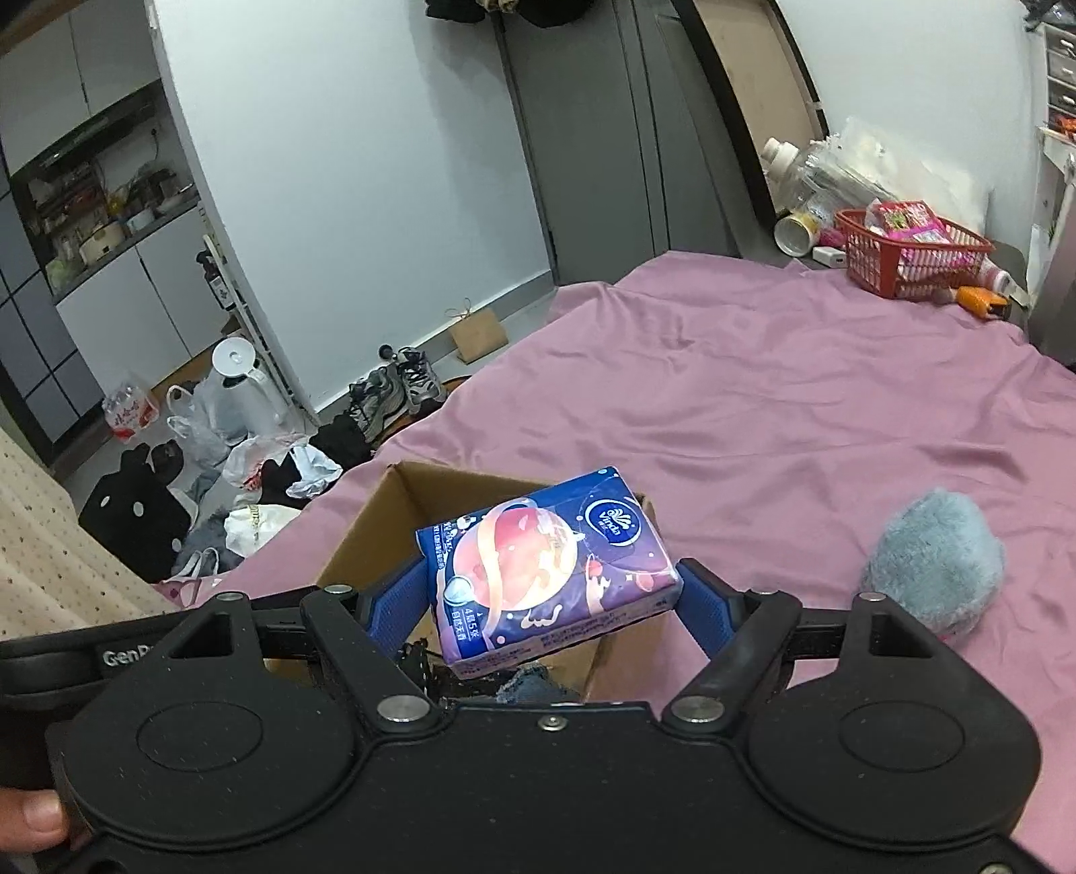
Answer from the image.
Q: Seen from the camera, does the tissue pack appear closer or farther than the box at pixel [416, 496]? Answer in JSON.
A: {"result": "closer"}
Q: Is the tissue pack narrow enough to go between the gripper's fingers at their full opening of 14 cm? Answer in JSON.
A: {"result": true}
